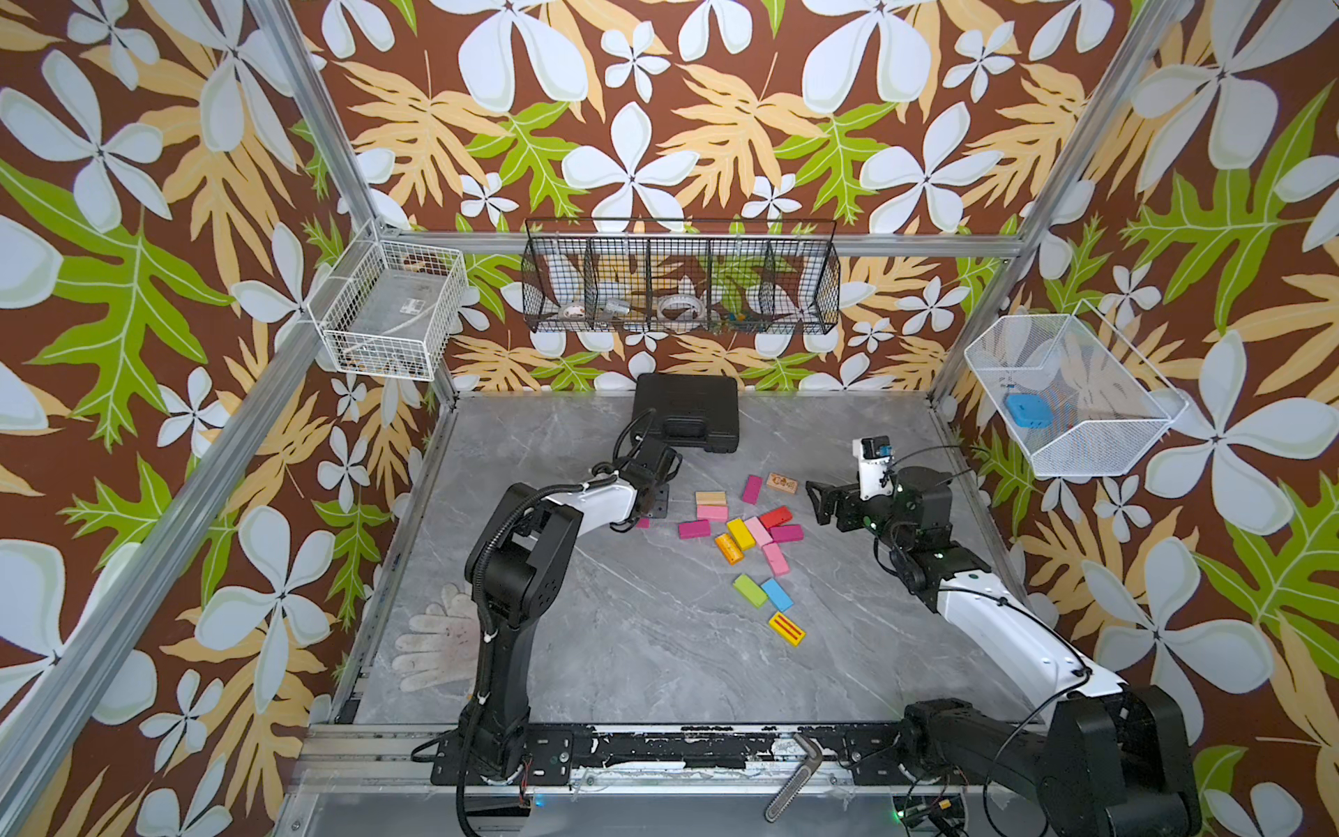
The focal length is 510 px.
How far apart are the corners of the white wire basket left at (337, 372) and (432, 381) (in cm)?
14.3
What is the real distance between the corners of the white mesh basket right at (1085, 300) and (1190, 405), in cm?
24.7
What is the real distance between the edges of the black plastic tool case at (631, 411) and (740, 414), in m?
0.244
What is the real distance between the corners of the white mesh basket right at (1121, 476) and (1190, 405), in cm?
12.6
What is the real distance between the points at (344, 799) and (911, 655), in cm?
91.9
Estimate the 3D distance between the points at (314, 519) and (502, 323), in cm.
52.9
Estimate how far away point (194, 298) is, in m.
0.586
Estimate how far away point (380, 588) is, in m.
0.975
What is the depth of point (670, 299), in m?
0.999
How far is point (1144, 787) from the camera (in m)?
0.417
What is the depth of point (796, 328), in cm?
111.4
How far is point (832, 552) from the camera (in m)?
0.979
